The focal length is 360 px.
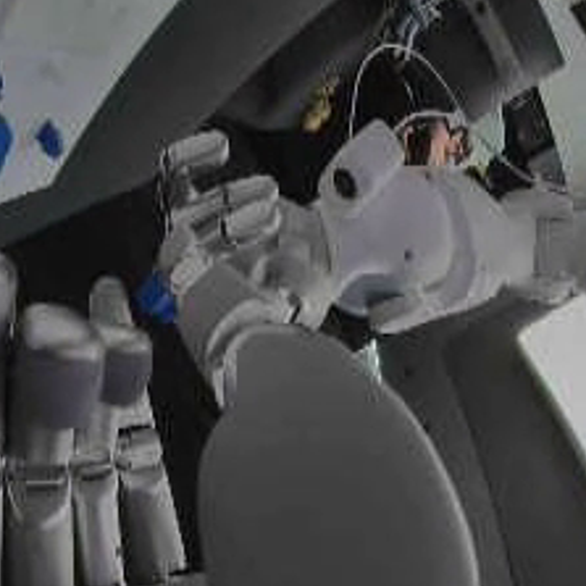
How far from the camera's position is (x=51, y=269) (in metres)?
0.77

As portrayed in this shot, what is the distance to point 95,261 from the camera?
0.94 m

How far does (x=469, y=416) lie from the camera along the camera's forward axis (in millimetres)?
2090

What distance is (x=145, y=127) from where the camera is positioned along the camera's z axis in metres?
0.48

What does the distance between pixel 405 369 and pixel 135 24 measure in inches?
110.79

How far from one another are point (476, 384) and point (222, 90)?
7.251 ft

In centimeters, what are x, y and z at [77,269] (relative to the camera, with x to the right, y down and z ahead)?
(-58.1, -7.2, 85.1)

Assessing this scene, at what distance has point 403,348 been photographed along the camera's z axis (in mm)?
3027

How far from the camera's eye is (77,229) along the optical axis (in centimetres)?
91.1

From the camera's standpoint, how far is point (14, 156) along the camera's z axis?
0.762 ft

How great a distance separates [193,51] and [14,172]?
0.793ft

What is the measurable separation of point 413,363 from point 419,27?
209.2cm

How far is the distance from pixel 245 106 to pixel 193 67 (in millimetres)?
1030

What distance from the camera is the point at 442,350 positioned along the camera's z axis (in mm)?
2653

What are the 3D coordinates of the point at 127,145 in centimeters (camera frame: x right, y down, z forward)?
(-23.3, -18.5, 47.7)

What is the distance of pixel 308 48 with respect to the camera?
1351mm

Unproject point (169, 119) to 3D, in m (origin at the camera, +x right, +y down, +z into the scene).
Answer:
(-0.187, -0.234, 0.539)

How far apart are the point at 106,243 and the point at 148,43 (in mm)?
847
